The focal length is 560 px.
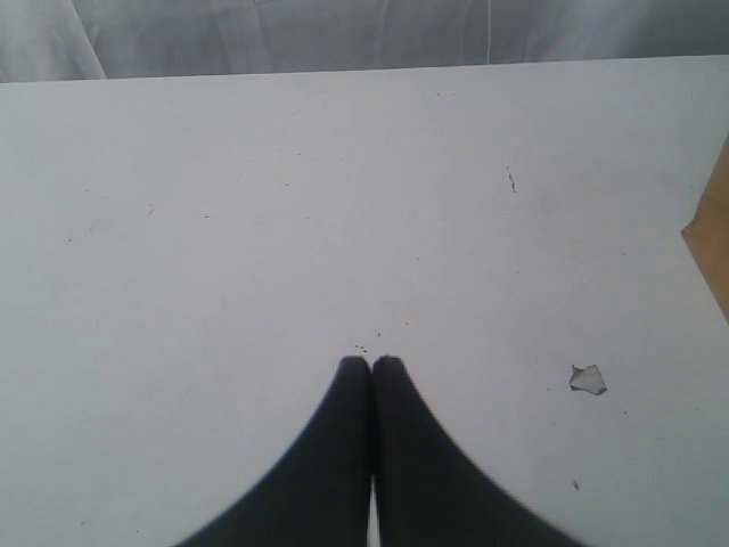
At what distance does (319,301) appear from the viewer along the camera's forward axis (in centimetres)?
40.1

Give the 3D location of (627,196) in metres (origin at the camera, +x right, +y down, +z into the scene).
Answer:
(0.223, -0.043, 0.477)

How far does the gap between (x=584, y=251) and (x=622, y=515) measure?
20.1cm

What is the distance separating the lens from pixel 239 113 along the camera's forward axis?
24.72 inches

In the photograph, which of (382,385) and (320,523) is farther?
(382,385)

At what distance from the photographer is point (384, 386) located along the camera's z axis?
101 mm

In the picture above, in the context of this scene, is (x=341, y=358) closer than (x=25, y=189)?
Yes

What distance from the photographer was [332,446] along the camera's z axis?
0.082 meters

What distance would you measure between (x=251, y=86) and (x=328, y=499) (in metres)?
0.666

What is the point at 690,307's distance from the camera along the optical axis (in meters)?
0.379

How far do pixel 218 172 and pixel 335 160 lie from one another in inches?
4.45

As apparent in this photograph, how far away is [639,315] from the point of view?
37.6 centimetres

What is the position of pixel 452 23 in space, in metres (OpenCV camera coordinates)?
(0.115, -0.287, 0.720)

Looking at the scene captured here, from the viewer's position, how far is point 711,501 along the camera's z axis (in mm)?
281

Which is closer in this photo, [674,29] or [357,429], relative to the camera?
[357,429]

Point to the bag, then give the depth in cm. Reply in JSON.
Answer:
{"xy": [712, 239], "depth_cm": 39.7}

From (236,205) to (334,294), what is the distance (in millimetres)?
147

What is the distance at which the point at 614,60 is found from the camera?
687mm
